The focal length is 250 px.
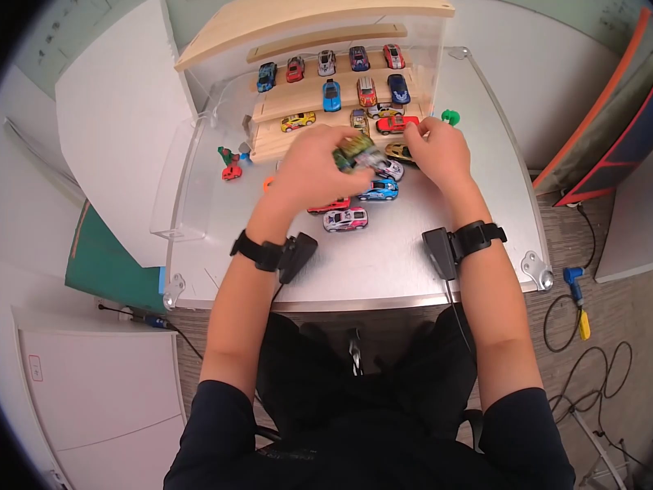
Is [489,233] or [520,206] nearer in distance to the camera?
[489,233]

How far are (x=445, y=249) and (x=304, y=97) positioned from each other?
14.16 inches

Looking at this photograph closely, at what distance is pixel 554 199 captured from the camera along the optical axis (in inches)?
36.50

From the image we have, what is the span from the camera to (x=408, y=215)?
359 mm

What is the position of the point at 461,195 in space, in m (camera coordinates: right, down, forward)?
(0.168, -0.063, 0.278)

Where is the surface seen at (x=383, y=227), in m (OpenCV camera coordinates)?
(0.084, -0.026, 0.363)

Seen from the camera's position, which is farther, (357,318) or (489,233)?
(357,318)

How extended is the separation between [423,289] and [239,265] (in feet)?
0.806

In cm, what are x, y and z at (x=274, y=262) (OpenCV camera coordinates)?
(-6.1, 2.0, 29.1)

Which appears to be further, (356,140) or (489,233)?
(356,140)

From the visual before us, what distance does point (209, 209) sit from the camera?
0.445m

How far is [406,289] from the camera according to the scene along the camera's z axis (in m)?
0.333

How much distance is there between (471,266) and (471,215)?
64 mm

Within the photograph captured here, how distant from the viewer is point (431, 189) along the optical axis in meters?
0.365

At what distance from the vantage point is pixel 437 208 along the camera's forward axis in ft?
1.173

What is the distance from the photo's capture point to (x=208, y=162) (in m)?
0.482

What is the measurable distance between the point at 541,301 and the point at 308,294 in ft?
3.838

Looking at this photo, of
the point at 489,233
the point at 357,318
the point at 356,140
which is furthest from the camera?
the point at 357,318

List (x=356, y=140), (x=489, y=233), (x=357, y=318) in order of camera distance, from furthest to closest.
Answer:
(x=357, y=318) → (x=356, y=140) → (x=489, y=233)

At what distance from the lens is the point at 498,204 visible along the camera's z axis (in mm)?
335

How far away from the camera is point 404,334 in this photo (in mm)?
948

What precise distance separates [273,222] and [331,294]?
0.141 metres

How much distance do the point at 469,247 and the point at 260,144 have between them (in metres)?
0.395
